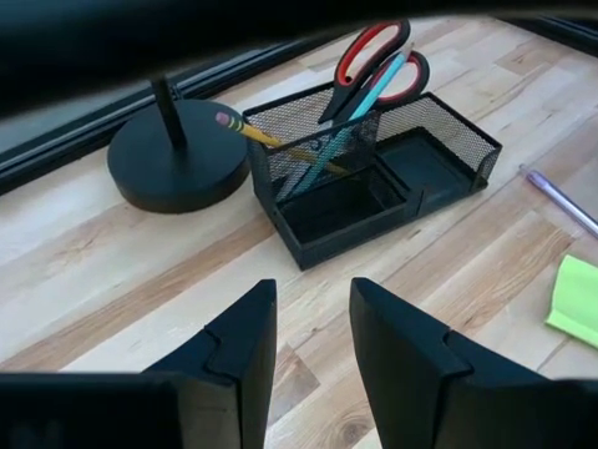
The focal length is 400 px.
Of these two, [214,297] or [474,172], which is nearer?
[214,297]

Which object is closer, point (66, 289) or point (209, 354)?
point (209, 354)

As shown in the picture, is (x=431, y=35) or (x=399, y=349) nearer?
(x=399, y=349)

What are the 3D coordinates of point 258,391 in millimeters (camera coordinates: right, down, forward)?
(-8, 31, 75)

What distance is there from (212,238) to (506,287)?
0.26 m

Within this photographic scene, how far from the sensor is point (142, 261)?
0.36 m

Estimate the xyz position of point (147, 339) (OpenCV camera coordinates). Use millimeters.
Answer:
(-122, 93, 317)

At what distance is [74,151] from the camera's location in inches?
17.31

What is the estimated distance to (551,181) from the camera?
0.41 meters

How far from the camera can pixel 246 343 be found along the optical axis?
0.225 ft

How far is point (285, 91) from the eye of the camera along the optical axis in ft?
1.70

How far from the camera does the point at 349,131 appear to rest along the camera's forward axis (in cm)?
33.6

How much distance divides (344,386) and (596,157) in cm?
36.3

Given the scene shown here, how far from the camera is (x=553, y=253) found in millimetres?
362

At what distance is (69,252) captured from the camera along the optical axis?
368mm

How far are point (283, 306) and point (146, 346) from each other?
0.11 m

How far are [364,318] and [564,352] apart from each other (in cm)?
29.3

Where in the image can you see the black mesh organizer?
(378, 162)
